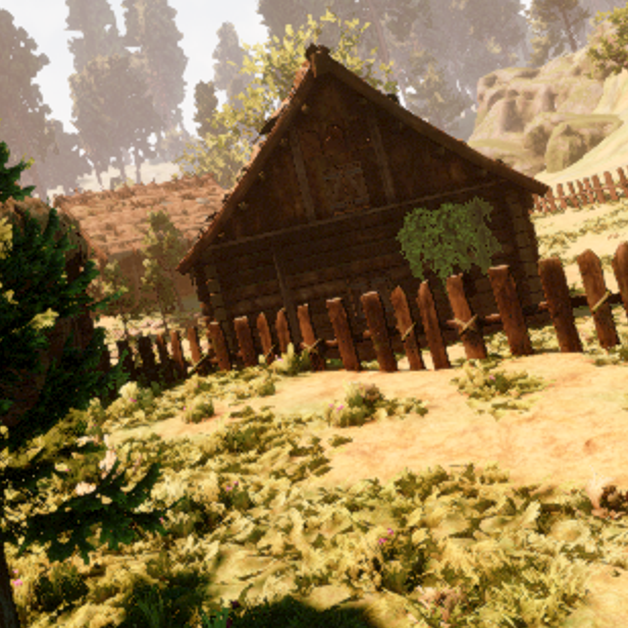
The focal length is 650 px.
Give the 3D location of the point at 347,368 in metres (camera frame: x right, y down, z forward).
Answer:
(0.45, 0.77, 10.66)

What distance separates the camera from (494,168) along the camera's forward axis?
16624 mm

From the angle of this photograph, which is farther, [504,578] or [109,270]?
[109,270]

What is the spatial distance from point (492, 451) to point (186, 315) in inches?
1295

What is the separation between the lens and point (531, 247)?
56.4 ft

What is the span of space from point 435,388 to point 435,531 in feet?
12.4

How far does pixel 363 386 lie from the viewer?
8.02m

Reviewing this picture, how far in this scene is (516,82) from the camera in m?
70.7

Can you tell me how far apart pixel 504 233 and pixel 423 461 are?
1177 cm

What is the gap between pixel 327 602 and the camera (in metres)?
4.53

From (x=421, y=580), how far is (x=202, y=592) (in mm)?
1477

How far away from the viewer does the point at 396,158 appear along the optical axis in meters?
16.9

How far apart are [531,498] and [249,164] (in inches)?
509

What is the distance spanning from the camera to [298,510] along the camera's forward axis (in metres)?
5.75

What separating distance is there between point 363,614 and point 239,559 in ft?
3.99

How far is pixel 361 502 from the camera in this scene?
18.7 ft

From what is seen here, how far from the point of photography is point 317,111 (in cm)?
1657

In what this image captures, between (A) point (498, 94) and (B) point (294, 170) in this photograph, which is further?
(A) point (498, 94)

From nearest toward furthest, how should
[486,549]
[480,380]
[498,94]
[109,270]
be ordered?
1. [486,549]
2. [480,380]
3. [109,270]
4. [498,94]

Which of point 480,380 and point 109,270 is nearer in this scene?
point 480,380

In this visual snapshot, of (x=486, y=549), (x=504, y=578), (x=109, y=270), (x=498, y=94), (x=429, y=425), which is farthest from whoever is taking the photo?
(x=498, y=94)

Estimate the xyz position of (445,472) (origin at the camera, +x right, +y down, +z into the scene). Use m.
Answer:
(1.05, 1.28, 6.00)

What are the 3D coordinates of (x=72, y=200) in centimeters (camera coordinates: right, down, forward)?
(-1552, -726, 3940)
